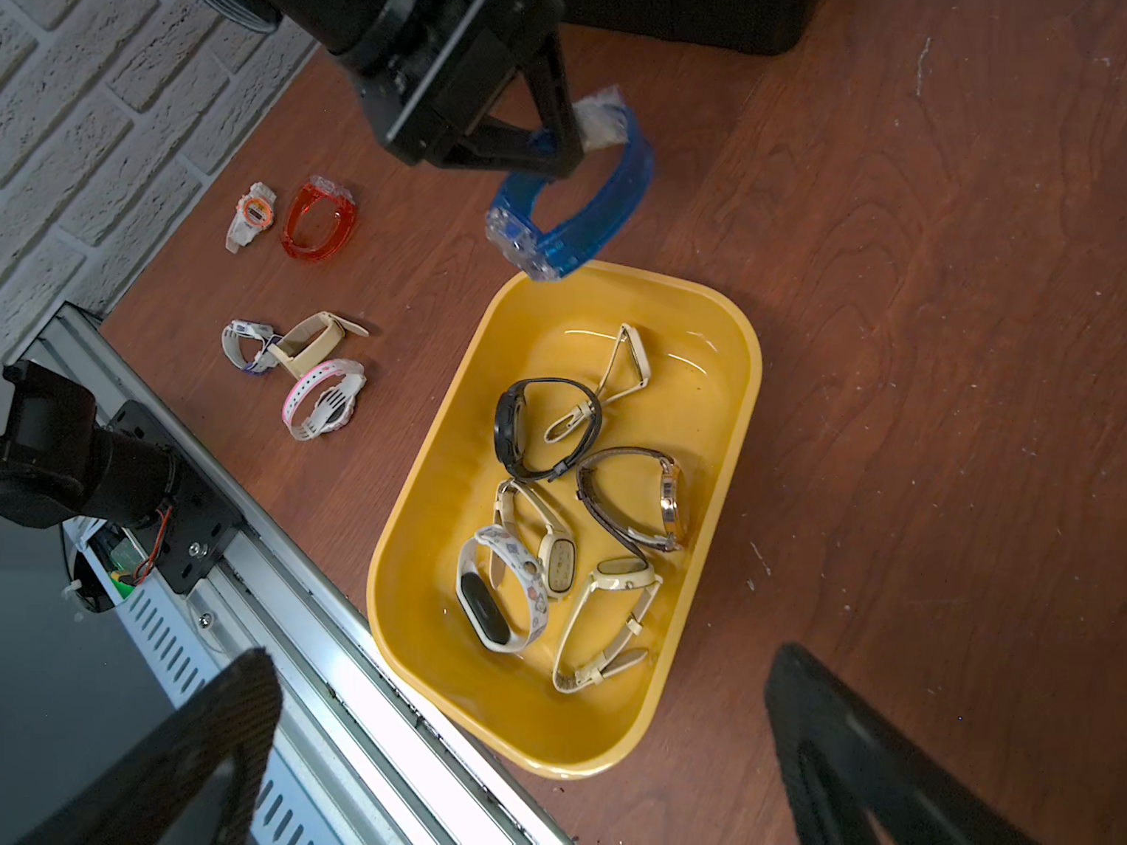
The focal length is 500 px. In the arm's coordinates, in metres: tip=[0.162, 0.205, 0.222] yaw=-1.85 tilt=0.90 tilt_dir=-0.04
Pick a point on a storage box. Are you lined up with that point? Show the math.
Storage box: pixel (749, 359)
Going straight down, the gripper lands at: (629, 642)
Offset right in the picture ≈ 0.075 m
Offset up in the picture ≈ 0.130 m
Picture right, in the arm's axes = (cos(yaw), sin(yaw)) = (cos(-1.85), sin(-1.85)) = (-0.276, -0.961)
Picture up, in the arm's axes = (-sin(yaw), cos(yaw)) = (0.961, -0.276)
Move = offset right × picture right + offset up × picture up = 0.075 × (-0.276, -0.961) + 0.130 × (0.961, -0.276) = (0.104, -0.108) m
Goal = tip + move = (0.162, 0.205) + (0.104, -0.108) = (0.266, 0.097) m
Length of the move = √(0.104² + (-0.108)²) = 0.150 m
Lined up (within 0.02 m)? 0.150 ≥ 0.02, so no
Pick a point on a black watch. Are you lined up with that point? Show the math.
Black watch: pixel (512, 426)
Going straight down, the gripper lands at: (629, 642)
Offset right in the picture ≈ -0.061 m
Offset up in the picture ≈ 0.112 m
Picture right, in the arm's axes = (cos(yaw), sin(yaw)) = (cos(-1.85), sin(-1.85)) = (-0.276, -0.961)
Picture up, in the arm's axes = (-sin(yaw), cos(yaw)) = (0.961, -0.276)
Move = offset right × picture right + offset up × picture up = -0.061 × (-0.276, -0.961) + 0.112 × (0.961, -0.276) = (0.124, 0.028) m
Goal = tip + move = (0.162, 0.205) + (0.124, 0.028) = (0.286, 0.233) m
Length of the move = √(0.124² + 0.028²) = 0.127 m
Lined up (within 0.02 m)? 0.127 ≥ 0.02, so no
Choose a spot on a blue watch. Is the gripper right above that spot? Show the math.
Blue watch: pixel (595, 205)
Going straight down, the gripper lands at: (629, 642)
Offset right in the picture ≈ 0.009 m (as if seen from straight overhead; perspective puts the point's pixel left of the landing spot)
Offset up in the picture ≈ 0.167 m
Picture right, in the arm's axes = (cos(yaw), sin(yaw)) = (cos(-1.85), sin(-1.85)) = (-0.276, -0.961)
Picture up, in the arm's axes = (-sin(yaw), cos(yaw)) = (0.961, -0.276)
Move = offset right × picture right + offset up × picture up = 0.009 × (-0.276, -0.961) + 0.167 × (0.961, -0.276) = (0.158, -0.055) m
Goal = tip + move = (0.162, 0.205) + (0.158, -0.055) = (0.320, 0.150) m
Length of the move = √(0.158² + (-0.055)²) = 0.167 m
Lined up (within 0.02 m)? 0.167 ≥ 0.02, so no
